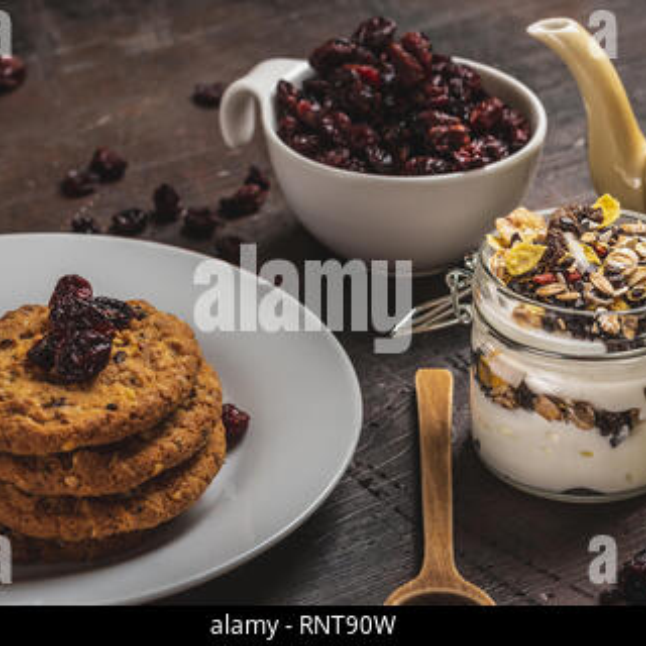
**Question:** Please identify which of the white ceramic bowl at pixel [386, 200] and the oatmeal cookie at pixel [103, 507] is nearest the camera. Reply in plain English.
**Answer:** Should be the oatmeal cookie.

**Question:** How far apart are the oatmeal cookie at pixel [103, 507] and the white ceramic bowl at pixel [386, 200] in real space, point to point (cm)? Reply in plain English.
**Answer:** That's roughly 18.6 cm.

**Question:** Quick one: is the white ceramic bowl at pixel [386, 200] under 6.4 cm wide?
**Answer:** no

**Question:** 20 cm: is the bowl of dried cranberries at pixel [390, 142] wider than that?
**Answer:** no

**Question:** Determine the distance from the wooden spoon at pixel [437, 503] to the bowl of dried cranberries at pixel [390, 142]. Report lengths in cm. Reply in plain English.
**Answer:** ~16.8 cm

